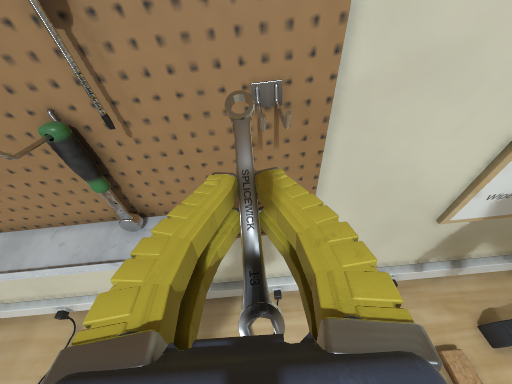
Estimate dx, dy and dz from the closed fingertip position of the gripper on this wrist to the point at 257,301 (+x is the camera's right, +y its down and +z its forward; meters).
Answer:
(0.006, 0.066, -0.021)

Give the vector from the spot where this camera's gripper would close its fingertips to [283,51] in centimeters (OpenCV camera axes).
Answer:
(3.4, -15.1, 5.6)

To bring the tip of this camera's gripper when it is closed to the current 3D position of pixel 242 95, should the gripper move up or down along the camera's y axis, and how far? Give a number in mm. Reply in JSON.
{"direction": "up", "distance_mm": 74}

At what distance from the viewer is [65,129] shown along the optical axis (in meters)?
0.230

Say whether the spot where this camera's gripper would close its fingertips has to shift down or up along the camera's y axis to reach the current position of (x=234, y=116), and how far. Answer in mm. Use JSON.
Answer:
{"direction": "up", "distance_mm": 58}

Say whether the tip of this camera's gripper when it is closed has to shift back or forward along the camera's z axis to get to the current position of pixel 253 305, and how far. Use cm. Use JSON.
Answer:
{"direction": "back", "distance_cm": 2.1}

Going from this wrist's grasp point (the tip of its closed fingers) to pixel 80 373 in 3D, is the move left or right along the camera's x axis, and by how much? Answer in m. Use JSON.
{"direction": "left", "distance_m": 0.036}

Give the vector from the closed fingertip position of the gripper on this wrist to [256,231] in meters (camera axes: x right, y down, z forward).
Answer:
(0.006, 0.021, -0.016)

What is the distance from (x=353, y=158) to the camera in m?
0.335

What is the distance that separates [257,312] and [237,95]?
148 mm

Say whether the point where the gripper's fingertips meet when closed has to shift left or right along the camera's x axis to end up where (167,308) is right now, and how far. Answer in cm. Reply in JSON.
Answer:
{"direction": "left", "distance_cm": 2.3}

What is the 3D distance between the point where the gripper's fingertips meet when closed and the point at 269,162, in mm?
167

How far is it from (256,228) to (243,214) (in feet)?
0.042

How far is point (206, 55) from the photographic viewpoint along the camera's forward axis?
7.93 inches

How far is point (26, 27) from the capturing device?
17.8cm

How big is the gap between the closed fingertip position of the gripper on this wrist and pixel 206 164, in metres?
0.174

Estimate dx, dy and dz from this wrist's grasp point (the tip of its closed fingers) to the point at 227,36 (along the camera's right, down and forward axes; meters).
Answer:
(-0.022, -0.157, 0.045)

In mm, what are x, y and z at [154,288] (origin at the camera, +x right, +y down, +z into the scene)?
(-35, 33, 67)

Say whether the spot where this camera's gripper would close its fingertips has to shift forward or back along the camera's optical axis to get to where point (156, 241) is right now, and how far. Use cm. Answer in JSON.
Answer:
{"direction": "back", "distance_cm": 6.3}
